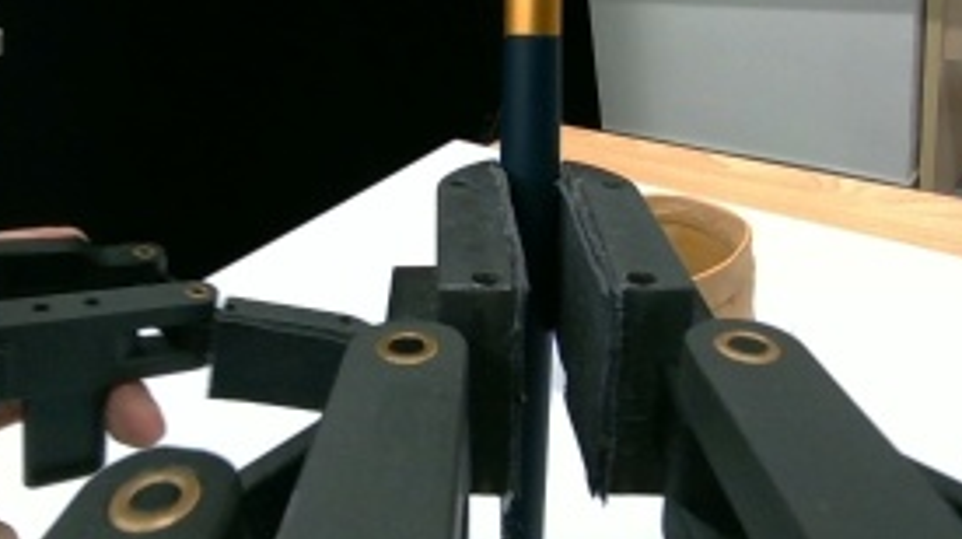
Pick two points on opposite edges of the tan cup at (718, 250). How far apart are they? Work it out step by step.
Physical size ≈ 5.8 cm
Opposite edges: (687, 197), (753, 308)
Size in the image = √((753 − 687)² + (308 − 197)²) = 129 px
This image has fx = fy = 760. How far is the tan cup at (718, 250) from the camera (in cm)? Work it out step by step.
Depth = focal length × physical size ÷ size in the image = 760 × 5.8 ÷ 129 = 34.2 cm
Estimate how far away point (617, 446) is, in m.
0.079
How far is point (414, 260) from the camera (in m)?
0.504
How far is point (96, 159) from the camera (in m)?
1.017
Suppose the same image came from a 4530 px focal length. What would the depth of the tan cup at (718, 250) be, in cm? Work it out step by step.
Depth = focal length × physical size ÷ size in the image = 4530 × 5.8 ÷ 129 = 203.7 cm
